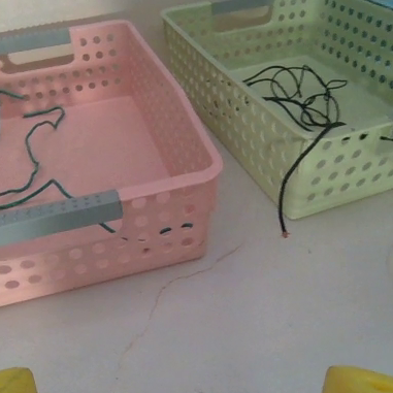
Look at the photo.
In this picture, how far from the camera is the pink basket at column 49, row 268? -> It's about 25.5 centimetres away.
Left or right: which way must the jaws travel to line up with the green basket at column 358, row 176? -> Right for the green basket at column 358, row 176.
Which way to the pink basket at column 49, row 268 from the tool tip, left or right? -> The answer is left.
how far is the green basket at column 358, row 176 in front of gripper along the direction its pointing -> Approximately 22.1 centimetres.
